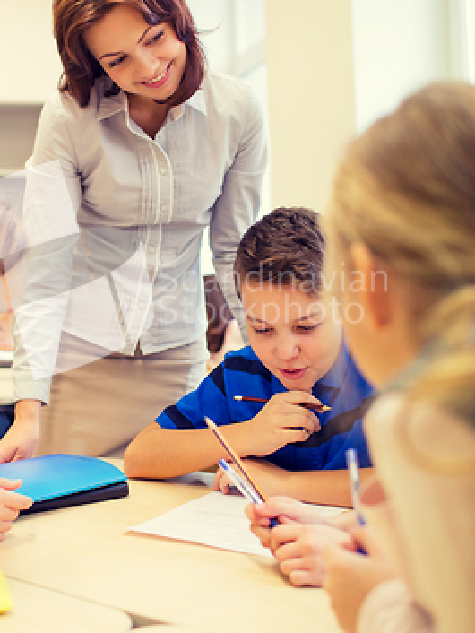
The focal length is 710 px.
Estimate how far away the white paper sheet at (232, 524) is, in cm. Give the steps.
Endpoints: (129, 531), (342, 510)
Actual size ≈ 26.9 cm
Apparent size = √((342 - 129)² + (531 - 510)²) = 214 px
Depth = focal length · actual size / apparent size = 710 · 26.9 / 214 = 89.2 cm
